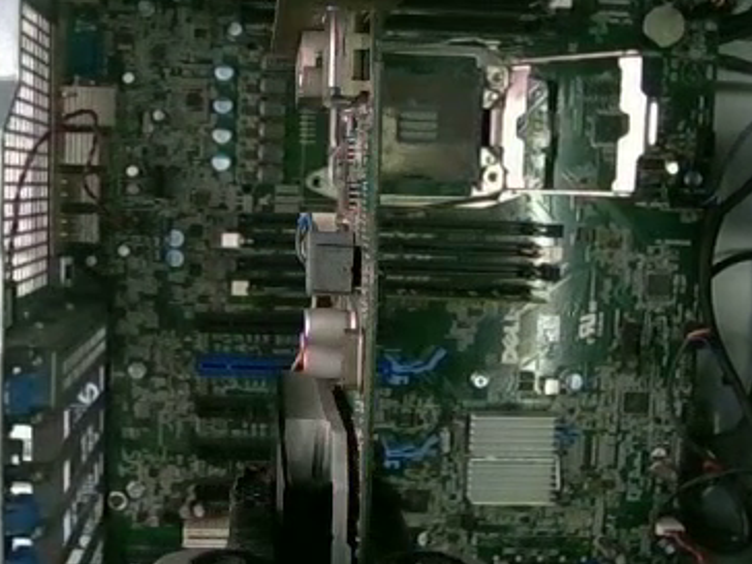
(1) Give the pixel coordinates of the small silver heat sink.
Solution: 511,463
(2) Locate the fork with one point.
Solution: Not found.
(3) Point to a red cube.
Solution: No red cube in view.
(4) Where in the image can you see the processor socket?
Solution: 445,131
